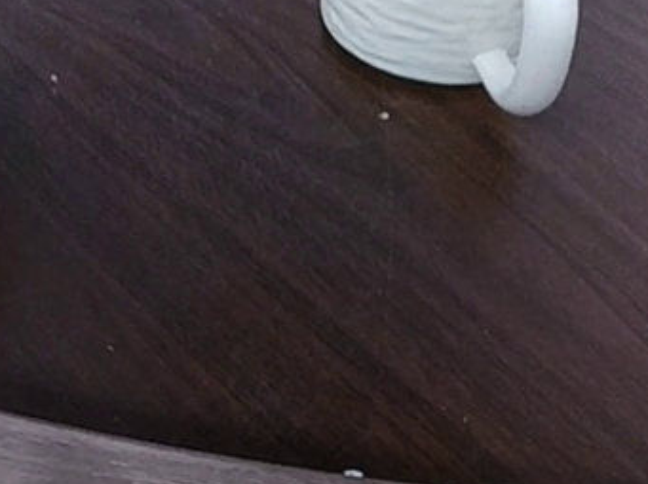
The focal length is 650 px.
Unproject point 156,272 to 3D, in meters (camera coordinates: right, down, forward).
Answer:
(-0.055, 0.009, 0.207)

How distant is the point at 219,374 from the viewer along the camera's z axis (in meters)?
0.187

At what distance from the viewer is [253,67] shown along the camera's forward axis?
0.257 metres

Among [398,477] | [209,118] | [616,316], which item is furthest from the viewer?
[209,118]

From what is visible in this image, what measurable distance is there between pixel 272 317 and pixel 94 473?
0.073 metres

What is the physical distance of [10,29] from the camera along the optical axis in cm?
28.4

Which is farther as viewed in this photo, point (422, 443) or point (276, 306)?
point (276, 306)

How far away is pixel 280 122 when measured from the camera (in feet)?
0.788

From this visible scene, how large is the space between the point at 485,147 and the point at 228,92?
10.1cm

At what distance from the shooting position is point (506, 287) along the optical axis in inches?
7.88

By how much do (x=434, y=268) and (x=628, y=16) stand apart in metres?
0.182

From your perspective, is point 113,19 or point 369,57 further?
point 113,19

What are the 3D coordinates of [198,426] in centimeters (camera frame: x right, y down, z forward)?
(-3.7, 5.2, 17.9)

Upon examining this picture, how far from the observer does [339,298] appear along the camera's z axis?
0.200 metres

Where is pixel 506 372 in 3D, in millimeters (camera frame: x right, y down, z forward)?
(54, 39, 184)

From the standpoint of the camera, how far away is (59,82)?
0.852ft

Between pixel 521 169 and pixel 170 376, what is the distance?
0.462 ft

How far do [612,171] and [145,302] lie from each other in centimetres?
17.4

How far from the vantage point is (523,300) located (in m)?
0.197

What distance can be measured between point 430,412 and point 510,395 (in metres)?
0.025

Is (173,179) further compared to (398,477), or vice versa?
(173,179)

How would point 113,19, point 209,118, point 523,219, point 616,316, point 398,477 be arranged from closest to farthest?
point 398,477
point 616,316
point 523,219
point 209,118
point 113,19

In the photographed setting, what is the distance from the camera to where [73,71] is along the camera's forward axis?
26.3cm
